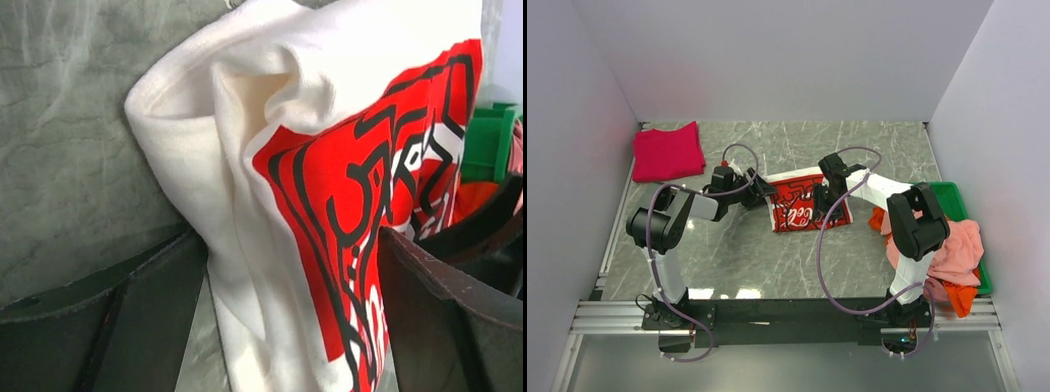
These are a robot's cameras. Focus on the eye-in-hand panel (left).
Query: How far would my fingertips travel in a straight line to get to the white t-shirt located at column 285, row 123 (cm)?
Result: roughly 4.7 centimetres
